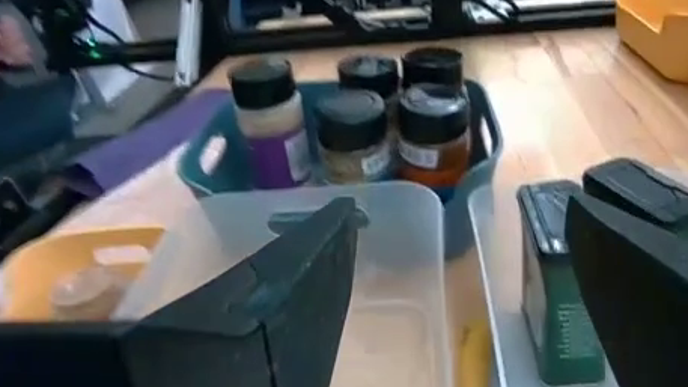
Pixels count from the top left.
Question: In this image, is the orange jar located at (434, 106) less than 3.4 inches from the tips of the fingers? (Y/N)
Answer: N

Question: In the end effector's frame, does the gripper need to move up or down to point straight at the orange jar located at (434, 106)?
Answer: down

